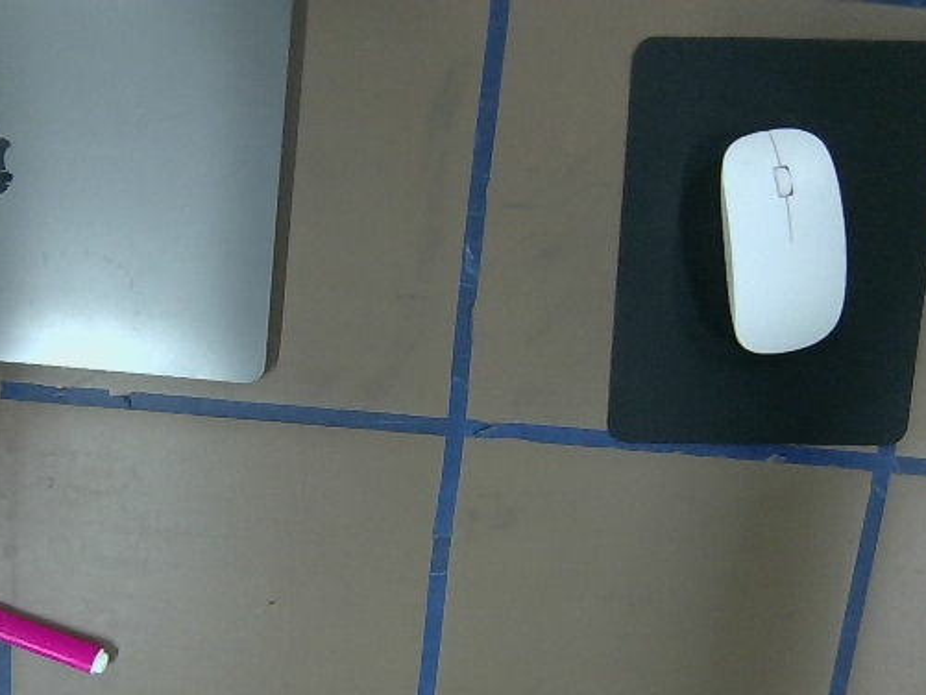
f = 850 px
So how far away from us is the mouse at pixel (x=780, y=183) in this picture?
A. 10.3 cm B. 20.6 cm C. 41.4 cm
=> C.
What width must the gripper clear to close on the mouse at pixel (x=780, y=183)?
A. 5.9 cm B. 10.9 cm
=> A.
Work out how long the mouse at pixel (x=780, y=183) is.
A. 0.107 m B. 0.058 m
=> A.
